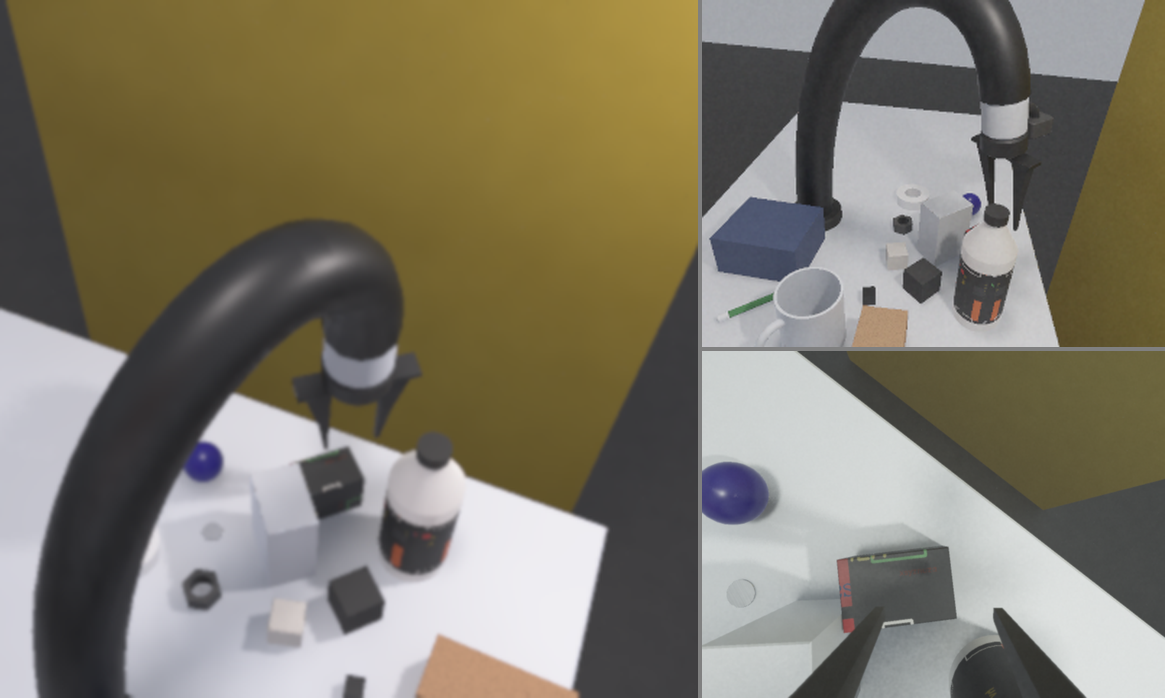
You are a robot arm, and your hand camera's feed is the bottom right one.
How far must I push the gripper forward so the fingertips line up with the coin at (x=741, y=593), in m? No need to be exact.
0.08 m.
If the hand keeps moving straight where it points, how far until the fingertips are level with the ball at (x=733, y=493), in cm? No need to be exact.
6 cm.
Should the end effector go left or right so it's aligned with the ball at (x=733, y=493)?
Left.
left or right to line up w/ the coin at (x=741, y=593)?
Left.
